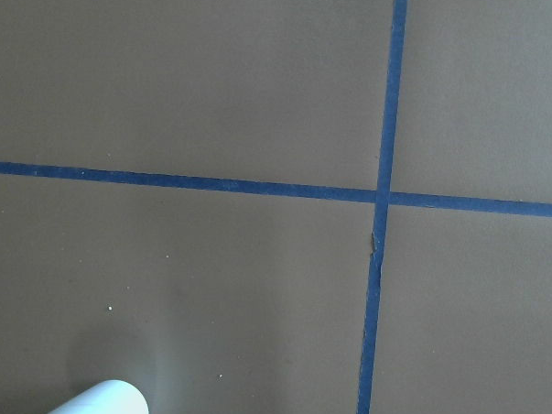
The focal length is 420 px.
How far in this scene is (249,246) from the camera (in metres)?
0.34

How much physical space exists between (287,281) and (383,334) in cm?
8.7

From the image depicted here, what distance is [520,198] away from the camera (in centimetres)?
32.7

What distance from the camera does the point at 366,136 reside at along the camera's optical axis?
0.33 m

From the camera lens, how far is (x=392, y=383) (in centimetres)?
34.1

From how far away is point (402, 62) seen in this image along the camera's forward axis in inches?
12.98

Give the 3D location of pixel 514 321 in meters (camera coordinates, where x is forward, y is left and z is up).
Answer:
(0.332, -0.186, -0.089)

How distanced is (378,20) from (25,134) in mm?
305

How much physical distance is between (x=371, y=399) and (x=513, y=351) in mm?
118

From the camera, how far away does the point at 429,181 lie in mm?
332

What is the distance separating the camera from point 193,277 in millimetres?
349

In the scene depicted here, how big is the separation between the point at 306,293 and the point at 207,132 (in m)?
0.15

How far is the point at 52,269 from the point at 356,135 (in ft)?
0.91

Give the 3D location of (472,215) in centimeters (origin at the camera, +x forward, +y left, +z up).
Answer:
(33.0, -15.4, -0.7)

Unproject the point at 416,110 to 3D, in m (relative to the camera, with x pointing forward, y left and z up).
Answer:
(0.330, -0.110, 0.075)

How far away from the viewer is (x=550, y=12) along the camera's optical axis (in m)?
0.32

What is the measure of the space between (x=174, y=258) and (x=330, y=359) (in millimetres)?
151

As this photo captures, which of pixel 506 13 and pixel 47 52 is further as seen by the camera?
pixel 47 52

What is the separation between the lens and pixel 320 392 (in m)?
0.34
